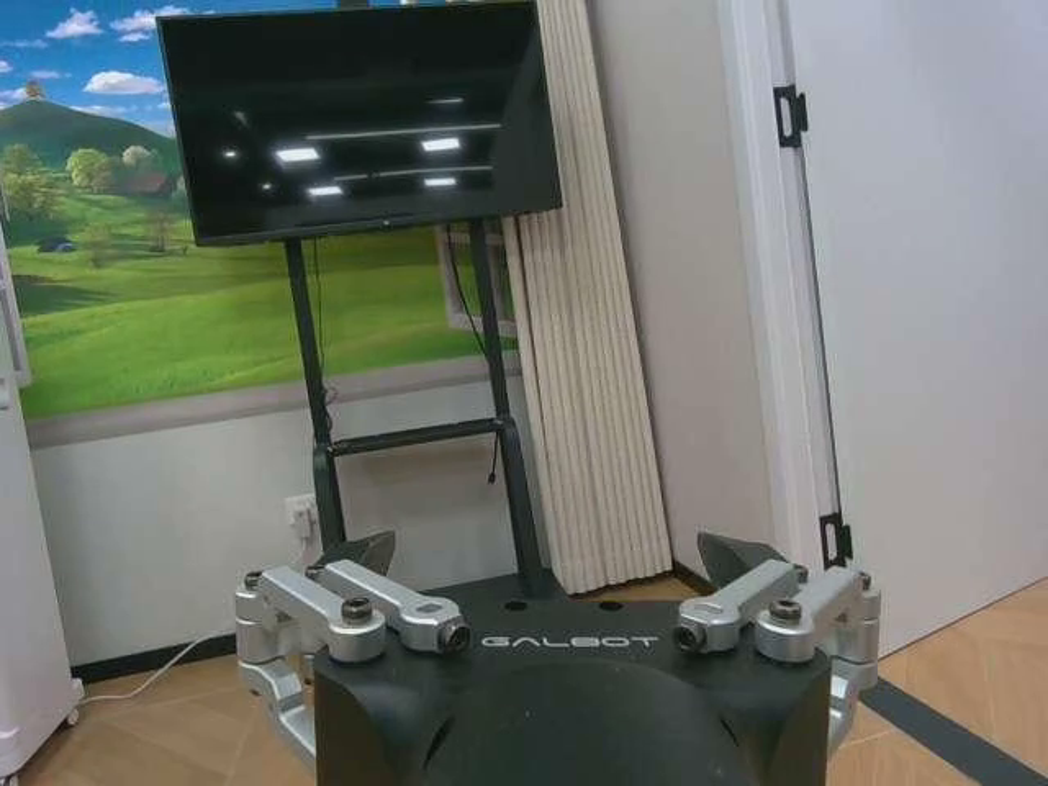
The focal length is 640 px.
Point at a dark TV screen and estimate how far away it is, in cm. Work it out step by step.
Location: (361, 117)
Edge pixels: (177, 133), (546, 93)
Apparent span = sqrt((546 - 177)^2 + (133 - 93)^2) = 371 px
Real span: about 95.3 cm
Distance = focal length * real span / apparent span = 640 * 95.3 / 371 = 164.4 cm
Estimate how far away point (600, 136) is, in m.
1.907
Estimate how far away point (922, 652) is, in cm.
142.1
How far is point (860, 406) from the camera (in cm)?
140.4
